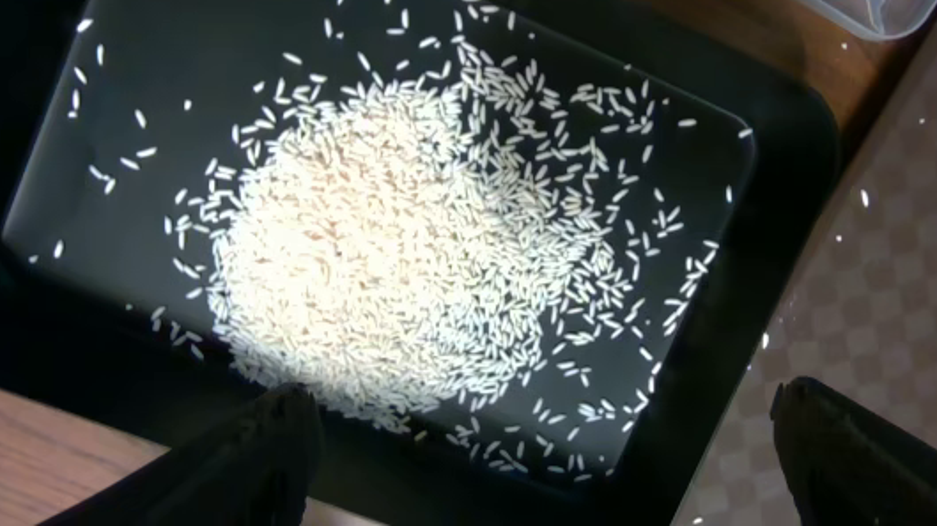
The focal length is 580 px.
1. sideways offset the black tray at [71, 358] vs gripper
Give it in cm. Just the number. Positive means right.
-16.3
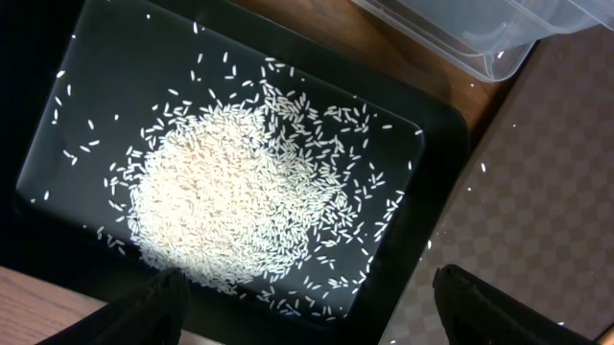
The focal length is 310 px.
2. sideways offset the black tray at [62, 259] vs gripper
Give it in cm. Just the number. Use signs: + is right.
-15.8
